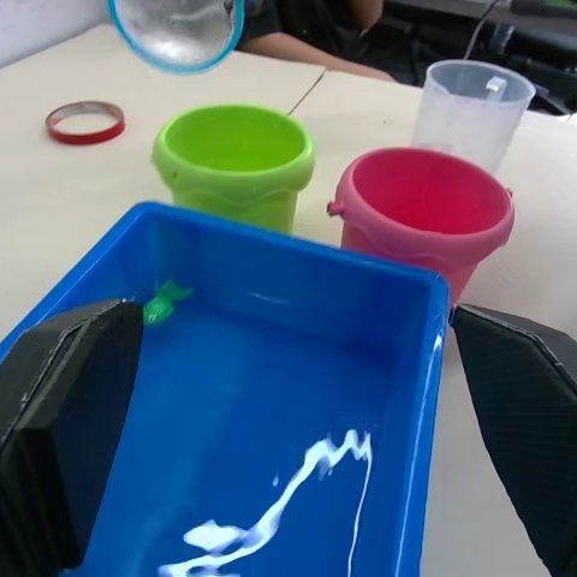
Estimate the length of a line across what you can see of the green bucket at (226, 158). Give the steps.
Physical size ≈ 10.9 cm
Opposite edges: (155, 140), (309, 179)
Size in the image = sqrt((309 - 155)^2 + (179 - 140)^2) = 159 px
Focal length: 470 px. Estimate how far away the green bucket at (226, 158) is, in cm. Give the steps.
Depth = focal length * physical size / size in the image = 470 * 10.9 / 159 = 32.2 cm
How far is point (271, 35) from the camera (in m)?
0.89
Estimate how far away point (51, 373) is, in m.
0.06
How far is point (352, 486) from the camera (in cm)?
23.8
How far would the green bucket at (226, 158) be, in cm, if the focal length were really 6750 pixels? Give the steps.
Depth = focal length * physical size / size in the image = 6750 * 10.9 / 159 = 462.7 cm
